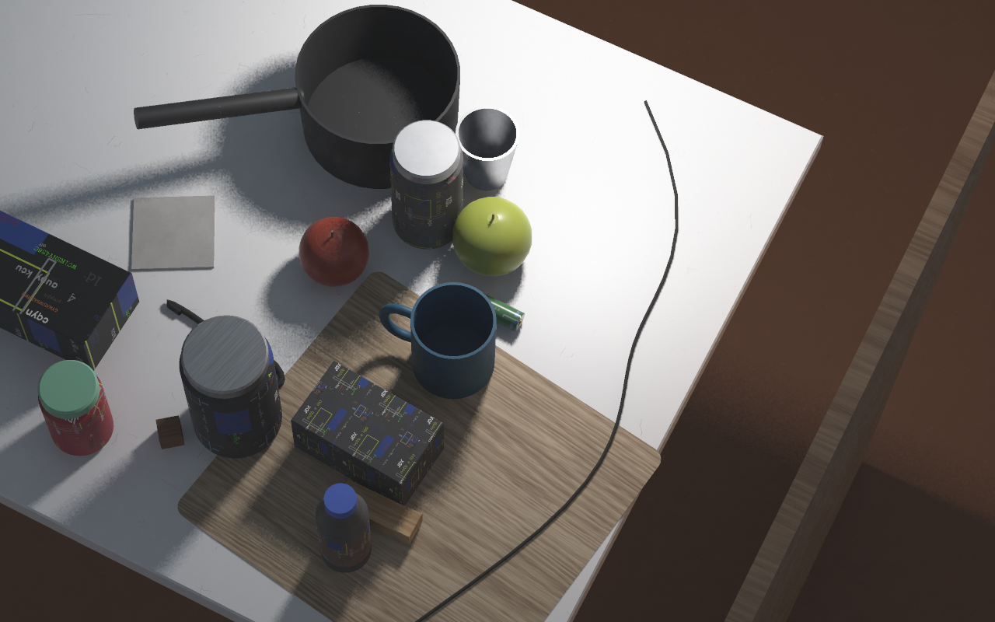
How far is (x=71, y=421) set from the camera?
215.8cm

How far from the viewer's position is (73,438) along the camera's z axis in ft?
7.183

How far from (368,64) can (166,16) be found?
0.229 m

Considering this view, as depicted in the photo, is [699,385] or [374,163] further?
[699,385]

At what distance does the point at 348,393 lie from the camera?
2199mm

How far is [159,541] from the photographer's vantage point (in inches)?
86.37

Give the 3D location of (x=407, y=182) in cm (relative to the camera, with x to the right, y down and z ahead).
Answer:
(-8.8, -12.7, 223.1)

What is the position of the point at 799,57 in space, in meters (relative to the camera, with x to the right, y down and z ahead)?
(0.442, -0.372, 3.323)

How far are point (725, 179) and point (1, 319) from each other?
0.760m

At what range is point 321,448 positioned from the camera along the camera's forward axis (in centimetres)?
220.1

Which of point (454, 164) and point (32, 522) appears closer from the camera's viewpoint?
point (454, 164)

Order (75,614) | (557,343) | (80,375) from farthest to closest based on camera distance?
1. (75,614)
2. (557,343)
3. (80,375)

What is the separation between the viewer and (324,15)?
247.4 centimetres

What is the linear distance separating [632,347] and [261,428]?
1.268 ft

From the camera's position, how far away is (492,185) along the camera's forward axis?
236.7 centimetres

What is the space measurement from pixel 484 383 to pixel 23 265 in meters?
0.473

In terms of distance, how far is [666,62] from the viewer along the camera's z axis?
331.5cm
